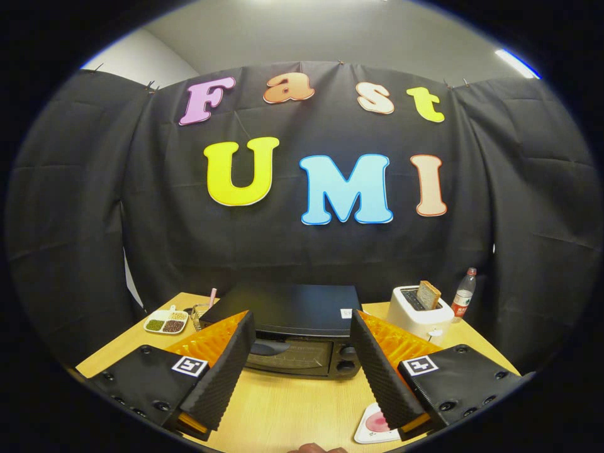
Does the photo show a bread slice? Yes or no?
yes
